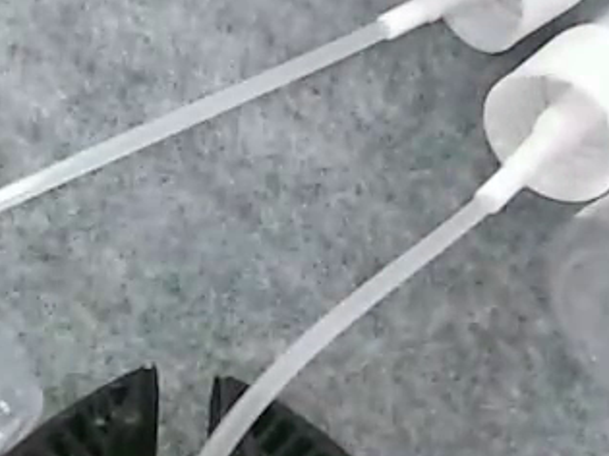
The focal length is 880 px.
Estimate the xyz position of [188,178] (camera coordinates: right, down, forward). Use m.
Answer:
(-0.019, -0.008, 0.142)

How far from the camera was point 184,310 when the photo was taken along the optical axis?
0.457ft

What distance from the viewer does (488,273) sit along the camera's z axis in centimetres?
15.3

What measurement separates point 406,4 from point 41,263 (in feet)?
0.247

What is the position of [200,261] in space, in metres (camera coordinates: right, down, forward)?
(-0.017, 0.005, 0.141)

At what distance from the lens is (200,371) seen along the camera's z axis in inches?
5.51

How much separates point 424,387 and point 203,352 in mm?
37

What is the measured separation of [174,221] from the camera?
0.141 m

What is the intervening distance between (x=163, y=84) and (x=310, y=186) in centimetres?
3.0

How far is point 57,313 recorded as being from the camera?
13.5cm

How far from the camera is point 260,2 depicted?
0.490 ft

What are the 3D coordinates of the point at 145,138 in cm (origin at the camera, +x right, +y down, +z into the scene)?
(-2.6, -1.5, 14.2)

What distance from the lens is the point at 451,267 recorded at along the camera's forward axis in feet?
0.498

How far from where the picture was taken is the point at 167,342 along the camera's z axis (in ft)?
0.454

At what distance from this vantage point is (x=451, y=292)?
0.151 m

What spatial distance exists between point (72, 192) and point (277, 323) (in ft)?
0.129
